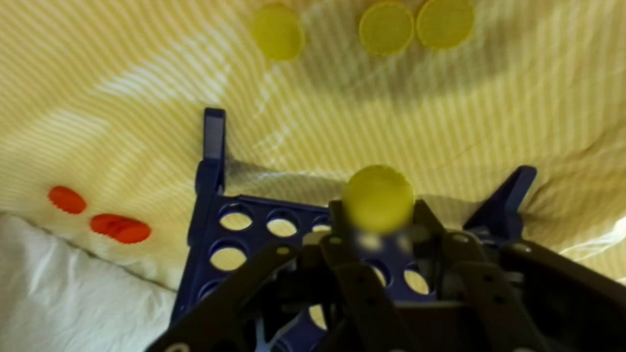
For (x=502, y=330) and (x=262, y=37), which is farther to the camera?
(x=262, y=37)

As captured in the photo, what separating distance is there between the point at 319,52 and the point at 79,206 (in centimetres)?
27.3

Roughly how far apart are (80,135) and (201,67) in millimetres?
121

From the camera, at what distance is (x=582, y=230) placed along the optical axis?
11.44 inches

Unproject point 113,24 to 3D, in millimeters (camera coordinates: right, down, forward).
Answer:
(-120, -91, 213)

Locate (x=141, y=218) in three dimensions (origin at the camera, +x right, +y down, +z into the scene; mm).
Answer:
(-174, 40, 359)

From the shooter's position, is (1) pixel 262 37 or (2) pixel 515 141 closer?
(1) pixel 262 37

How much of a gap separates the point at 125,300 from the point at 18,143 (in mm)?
212

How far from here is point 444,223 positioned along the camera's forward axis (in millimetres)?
350

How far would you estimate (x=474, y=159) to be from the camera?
0.933 feet

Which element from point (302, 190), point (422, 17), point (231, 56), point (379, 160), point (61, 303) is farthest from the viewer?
point (61, 303)

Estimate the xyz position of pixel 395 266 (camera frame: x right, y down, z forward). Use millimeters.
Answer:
(59, 65, 262)

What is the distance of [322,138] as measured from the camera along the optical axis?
278mm

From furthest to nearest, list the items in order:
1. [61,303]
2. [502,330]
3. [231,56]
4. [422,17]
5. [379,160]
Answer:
[61,303] > [379,160] > [231,56] > [422,17] > [502,330]

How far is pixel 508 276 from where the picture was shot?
0.12 m

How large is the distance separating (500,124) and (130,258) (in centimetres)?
40.5

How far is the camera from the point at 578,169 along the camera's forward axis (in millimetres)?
278

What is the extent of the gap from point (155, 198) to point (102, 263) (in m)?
0.14

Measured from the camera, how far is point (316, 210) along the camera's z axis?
0.28 metres

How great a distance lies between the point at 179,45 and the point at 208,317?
7.33 inches

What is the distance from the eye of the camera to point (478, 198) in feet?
1.05

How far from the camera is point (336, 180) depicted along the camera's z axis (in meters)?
0.31

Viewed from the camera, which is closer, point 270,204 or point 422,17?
point 422,17
